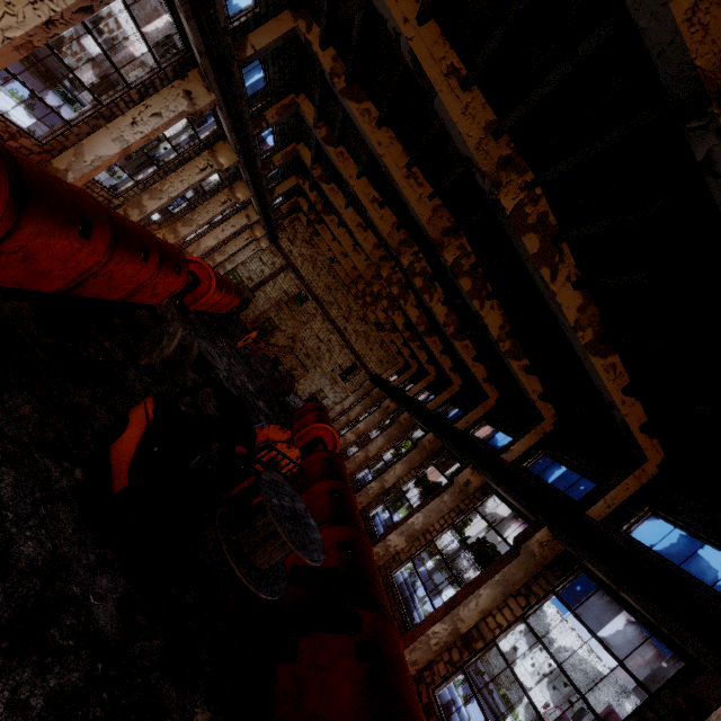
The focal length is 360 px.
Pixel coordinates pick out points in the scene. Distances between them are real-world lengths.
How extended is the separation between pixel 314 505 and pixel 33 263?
936cm

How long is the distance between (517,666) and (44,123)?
49883 mm

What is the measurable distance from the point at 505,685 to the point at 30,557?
38.3 meters

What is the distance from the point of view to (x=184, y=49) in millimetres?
10836

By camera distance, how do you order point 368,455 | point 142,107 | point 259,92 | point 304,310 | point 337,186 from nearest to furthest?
1. point 142,107
2. point 259,92
3. point 337,186
4. point 368,455
5. point 304,310

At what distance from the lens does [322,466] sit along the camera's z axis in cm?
1430

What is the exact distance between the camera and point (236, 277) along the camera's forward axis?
3325cm

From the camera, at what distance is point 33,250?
6.65 m

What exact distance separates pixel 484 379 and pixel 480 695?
66.1 ft

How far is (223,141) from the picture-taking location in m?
16.0

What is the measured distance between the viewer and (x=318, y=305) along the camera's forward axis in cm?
3522

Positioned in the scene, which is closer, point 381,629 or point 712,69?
point 712,69

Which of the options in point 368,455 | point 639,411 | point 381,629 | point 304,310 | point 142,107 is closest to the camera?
point 381,629

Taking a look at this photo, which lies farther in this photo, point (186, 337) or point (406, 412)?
point (406, 412)

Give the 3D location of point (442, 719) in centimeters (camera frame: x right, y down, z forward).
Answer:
(197, 866, 870)

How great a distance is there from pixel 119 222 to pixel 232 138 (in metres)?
7.53

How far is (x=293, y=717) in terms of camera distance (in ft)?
18.8

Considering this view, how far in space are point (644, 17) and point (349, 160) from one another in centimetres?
1396

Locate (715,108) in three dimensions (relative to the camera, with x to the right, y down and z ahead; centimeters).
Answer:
(449, -318, 456)

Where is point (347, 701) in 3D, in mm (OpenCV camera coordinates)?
(-197, 5184, 5484)

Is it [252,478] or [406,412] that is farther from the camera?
[406,412]

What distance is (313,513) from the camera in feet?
36.6

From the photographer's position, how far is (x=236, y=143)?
14930 mm
